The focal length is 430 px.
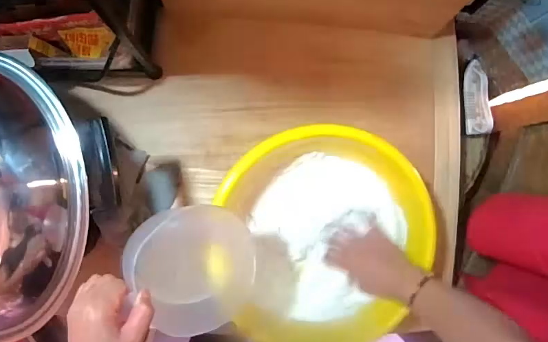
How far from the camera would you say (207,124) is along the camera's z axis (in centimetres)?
63.8

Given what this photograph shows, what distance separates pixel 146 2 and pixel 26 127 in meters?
0.263

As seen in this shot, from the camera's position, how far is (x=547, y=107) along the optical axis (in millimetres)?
707

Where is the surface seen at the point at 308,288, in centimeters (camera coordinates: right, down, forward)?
(5.3, 17.7, 62.3)

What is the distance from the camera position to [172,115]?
0.631m

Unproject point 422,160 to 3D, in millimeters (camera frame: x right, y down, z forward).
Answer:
(241, -16, 660)

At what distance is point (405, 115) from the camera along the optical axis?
0.665 meters

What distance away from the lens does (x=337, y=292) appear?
0.621 m

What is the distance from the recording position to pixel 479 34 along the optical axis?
2.365ft

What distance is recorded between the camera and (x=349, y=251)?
572mm

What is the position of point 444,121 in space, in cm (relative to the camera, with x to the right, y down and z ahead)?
(28.4, -7.9, 66.3)

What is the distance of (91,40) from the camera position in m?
0.482

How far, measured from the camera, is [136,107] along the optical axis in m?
0.624
